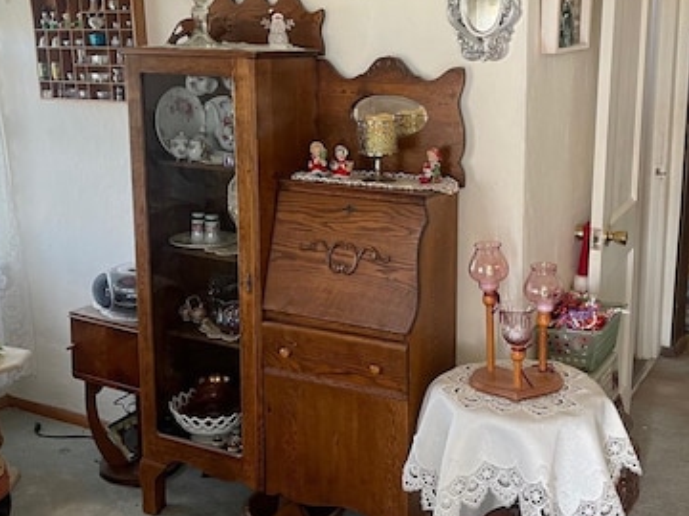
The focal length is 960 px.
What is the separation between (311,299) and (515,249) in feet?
1.96

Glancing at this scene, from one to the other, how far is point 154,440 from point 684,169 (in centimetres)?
247

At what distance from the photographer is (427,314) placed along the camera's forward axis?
2.61m

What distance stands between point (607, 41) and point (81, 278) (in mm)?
2107

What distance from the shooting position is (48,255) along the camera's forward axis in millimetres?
3744

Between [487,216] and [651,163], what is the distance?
56.4 inches

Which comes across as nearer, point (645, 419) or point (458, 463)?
point (458, 463)

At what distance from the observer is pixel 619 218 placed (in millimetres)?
3261

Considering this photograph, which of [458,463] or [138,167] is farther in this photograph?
[138,167]

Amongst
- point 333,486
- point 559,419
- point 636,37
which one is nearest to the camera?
point 559,419

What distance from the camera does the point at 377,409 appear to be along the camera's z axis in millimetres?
2604

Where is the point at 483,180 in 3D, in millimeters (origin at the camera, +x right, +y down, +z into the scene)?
(397, -222, 2722)

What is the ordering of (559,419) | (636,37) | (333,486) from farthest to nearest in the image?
(636,37) > (333,486) > (559,419)

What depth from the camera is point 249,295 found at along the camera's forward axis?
9.06ft

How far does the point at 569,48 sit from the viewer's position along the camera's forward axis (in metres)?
2.78

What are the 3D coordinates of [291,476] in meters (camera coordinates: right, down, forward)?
(-0.15, 0.62, 2.80)

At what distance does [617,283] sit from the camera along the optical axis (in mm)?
3340

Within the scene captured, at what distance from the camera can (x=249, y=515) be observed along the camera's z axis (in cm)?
300

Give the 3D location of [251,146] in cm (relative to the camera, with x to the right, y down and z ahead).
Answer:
(-25, -31, 264)

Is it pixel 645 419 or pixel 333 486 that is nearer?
pixel 333 486

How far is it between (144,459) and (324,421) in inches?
28.9

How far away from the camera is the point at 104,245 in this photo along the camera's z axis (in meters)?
3.59

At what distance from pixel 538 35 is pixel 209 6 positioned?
1.09 m
